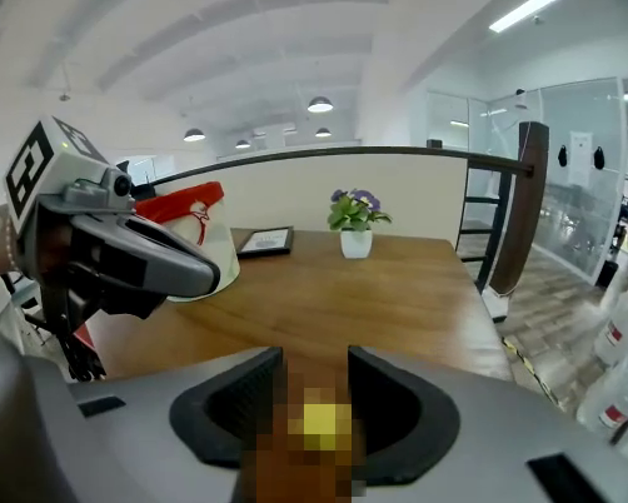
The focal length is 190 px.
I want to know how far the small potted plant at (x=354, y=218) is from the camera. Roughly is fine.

0.4 m

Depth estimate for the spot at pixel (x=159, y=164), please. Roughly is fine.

4.0 m

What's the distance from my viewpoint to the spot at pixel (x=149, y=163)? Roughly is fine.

3.8 m

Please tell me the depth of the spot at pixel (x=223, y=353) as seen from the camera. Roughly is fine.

0.2 m

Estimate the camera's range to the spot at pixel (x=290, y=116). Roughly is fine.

4.8 m

